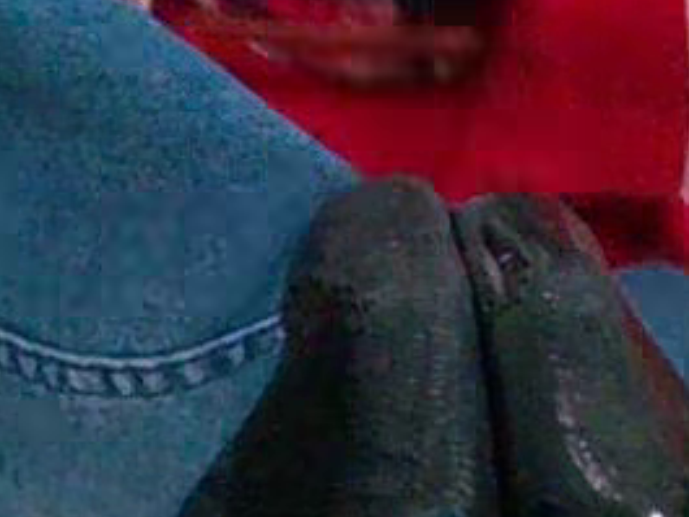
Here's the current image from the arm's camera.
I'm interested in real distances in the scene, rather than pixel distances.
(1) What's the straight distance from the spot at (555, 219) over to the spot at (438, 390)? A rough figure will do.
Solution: 1 inch
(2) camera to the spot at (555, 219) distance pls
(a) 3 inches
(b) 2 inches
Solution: (a) 3 inches
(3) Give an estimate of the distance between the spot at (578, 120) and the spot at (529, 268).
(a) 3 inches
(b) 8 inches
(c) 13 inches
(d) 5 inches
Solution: (b) 8 inches
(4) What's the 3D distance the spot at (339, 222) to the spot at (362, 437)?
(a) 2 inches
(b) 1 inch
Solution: (b) 1 inch
